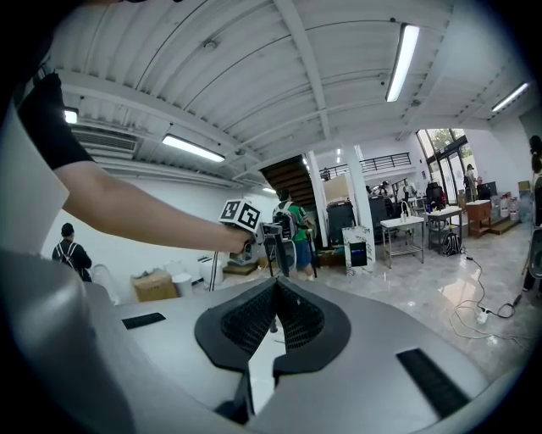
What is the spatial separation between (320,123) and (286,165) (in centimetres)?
155.2

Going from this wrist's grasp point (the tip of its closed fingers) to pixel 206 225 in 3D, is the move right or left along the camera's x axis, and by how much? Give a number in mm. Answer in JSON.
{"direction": "left", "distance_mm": 138}

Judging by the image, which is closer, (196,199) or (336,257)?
(336,257)

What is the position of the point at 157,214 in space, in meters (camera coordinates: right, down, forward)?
(-0.200, -0.005, 0.170)

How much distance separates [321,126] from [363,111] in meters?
0.909

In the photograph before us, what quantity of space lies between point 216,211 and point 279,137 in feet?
8.728

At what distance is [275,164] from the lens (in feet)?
11.674

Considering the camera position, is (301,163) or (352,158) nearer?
(352,158)

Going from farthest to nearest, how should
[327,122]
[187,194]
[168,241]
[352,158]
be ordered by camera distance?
1. [187,194]
2. [352,158]
3. [327,122]
4. [168,241]

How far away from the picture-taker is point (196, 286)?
2463mm

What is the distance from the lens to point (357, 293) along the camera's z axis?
4.858 feet

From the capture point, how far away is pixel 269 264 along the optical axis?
264.0 cm

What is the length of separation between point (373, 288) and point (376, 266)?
29.32 inches

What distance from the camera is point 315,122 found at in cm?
211.3

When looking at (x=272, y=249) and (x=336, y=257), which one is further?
(x=272, y=249)

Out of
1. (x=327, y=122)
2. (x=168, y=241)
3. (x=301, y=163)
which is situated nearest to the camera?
(x=168, y=241)

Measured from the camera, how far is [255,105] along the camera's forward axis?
1.546m

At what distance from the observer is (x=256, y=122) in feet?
6.309

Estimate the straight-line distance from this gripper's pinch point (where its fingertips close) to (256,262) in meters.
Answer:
3.539

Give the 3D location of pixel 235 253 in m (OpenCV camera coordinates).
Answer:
(-0.107, 0.098, 0.325)

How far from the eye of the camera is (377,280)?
160.7 cm

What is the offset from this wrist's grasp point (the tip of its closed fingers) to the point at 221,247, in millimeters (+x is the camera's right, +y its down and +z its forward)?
(-116, 14, 164)

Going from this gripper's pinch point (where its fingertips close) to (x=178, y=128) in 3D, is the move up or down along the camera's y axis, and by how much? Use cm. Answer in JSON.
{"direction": "up", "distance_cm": 148.1}

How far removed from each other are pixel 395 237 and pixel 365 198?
1.385 m

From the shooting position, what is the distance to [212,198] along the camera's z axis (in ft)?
11.760

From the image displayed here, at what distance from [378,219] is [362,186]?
0.830 m

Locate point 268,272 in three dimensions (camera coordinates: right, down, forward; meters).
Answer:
(-0.194, 1.332, 2.937)
